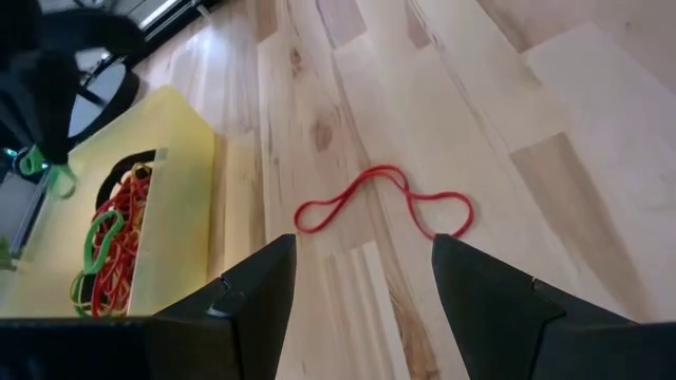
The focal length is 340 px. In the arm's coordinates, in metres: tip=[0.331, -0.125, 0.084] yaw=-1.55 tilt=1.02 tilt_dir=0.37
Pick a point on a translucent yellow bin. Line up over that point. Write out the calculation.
Translucent yellow bin: at (176, 125)
Where the gripper would land: (446, 313)
Error right in the image: about -0.200 m
Error up in the image: about 0.178 m
Image right, in the arm's axes = (cos(yaw), sin(yaw)) = (cos(-1.55), sin(-1.55)) = (0.021, -1.000)
Image up, in the arm's axes = (-sin(yaw), cos(yaw)) = (1.000, 0.021)
Move = error right * image right + error up * image up = -0.200 * (0.021, -1.000) + 0.178 * (1.000, 0.021) = (0.174, 0.204) m
Goal = tip + move = (0.331, -0.125) + (0.174, 0.204) = (0.505, 0.079) m
Distance to move = sqrt(0.174^2 + 0.204^2) = 0.268 m
Lined up already (within 0.02 m)? 0.268 >= 0.02, so no
